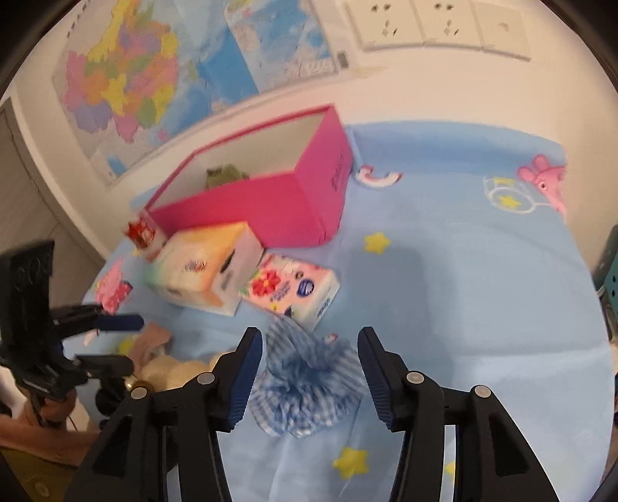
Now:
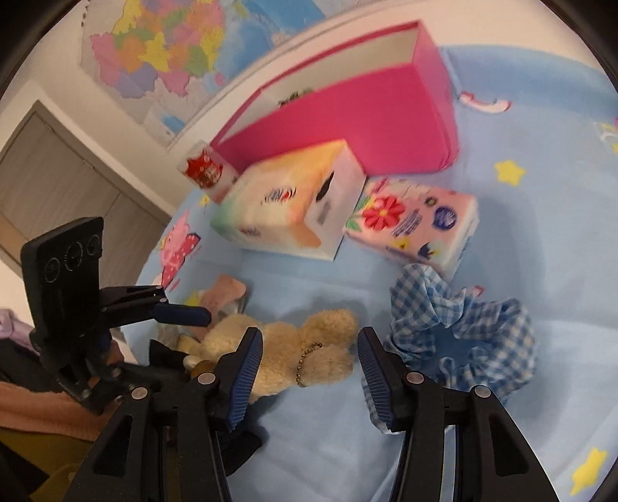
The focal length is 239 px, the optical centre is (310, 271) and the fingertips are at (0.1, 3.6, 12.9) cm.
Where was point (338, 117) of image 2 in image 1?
[244, 204]
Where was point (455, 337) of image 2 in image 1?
[309, 367]
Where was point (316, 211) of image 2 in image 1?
[221, 280]
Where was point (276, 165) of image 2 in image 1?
[195, 238]
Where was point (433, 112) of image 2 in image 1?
[310, 207]
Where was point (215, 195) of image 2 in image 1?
[147, 255]
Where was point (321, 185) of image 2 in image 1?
[224, 261]
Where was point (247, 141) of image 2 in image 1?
[176, 211]
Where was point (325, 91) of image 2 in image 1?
[235, 185]
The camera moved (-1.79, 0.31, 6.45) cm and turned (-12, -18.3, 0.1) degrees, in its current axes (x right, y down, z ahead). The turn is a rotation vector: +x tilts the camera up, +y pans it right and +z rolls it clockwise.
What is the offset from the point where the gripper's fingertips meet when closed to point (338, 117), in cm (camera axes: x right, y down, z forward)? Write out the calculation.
Match in image 1: (244, 204)
Lens distortion: too large to triangulate
Depth ≈ 14.9 cm
Right of the camera ≈ 2.1 cm
Down from the camera ≈ -11.4 cm
From the fingertips = (right, down, depth) - fingertips = (2.1, -11.4, 14.9) - (0.1, 3.6, 12.9) = (2.0, -15.0, 2.0) cm
If I closed now, would that point be between the fingertips? no
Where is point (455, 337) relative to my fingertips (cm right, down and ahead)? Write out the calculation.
Match in image 1: (309, 367)
Lens distortion: too large to triangulate
Depth ≈ 9.3 cm
Right of the camera ≈ 6.7 cm
Down from the camera ≈ 3.1 cm
From the fingertips = (right, down, depth) - fingertips = (6.7, 3.1, 9.3) - (0.1, 3.6, 12.9) = (6.6, -0.5, -3.6) cm
If I closed now, would that point be between the fingertips? no
